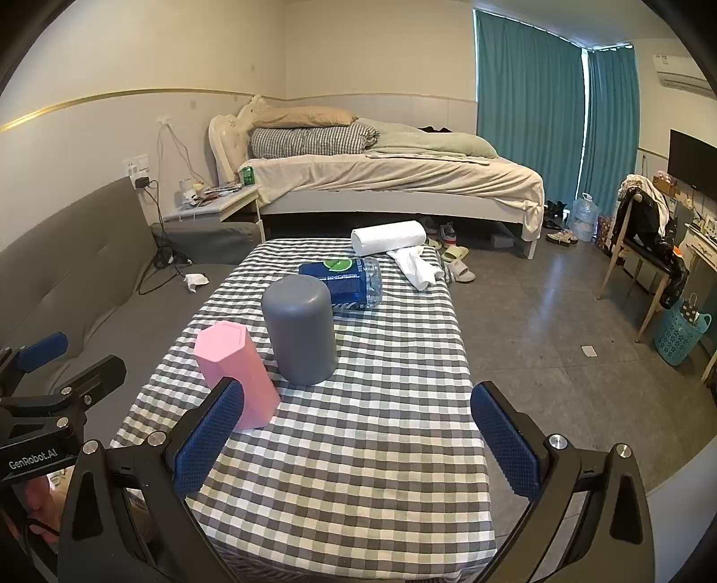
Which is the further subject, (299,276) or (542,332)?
(542,332)

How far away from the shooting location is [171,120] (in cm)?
100.3

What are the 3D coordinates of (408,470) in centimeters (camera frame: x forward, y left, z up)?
(20.3, -4.2, -14.5)

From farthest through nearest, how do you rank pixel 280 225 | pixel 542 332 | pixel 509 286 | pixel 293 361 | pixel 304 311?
1. pixel 280 225
2. pixel 509 286
3. pixel 542 332
4. pixel 293 361
5. pixel 304 311

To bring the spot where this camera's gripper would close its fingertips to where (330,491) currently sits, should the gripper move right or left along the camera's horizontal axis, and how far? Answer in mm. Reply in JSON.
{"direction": "left", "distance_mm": 25}

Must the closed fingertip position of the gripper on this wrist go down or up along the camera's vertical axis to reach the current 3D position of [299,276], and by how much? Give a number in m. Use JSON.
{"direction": "up", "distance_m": 0.062}

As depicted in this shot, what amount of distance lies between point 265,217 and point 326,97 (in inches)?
70.09

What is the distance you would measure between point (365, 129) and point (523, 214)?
1.174 meters

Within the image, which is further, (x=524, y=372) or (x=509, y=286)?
(x=509, y=286)

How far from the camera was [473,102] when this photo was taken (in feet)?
7.457

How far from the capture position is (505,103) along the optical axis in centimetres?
219.8

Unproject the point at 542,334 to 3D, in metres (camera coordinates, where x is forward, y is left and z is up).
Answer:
(1.038, -0.823, -0.151)

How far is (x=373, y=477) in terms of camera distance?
0.650ft

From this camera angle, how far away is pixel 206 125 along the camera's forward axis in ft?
4.330

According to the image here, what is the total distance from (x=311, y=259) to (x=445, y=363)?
0.328m

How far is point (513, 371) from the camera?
0.890 meters

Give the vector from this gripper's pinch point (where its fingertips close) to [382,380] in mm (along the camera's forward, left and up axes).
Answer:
(161, -25, -49)

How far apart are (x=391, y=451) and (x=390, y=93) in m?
3.205

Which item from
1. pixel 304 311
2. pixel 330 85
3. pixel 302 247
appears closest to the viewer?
pixel 304 311

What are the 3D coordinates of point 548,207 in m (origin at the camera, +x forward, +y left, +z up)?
(2.623, -2.283, 1.131)

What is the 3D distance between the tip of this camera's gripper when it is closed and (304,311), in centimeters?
12.5

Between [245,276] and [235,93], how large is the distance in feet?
6.611

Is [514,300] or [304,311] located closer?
[304,311]

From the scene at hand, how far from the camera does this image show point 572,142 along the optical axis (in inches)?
87.89

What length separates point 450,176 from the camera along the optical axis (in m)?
1.438

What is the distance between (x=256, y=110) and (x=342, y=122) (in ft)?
2.787

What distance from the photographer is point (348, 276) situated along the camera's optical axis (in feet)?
1.164
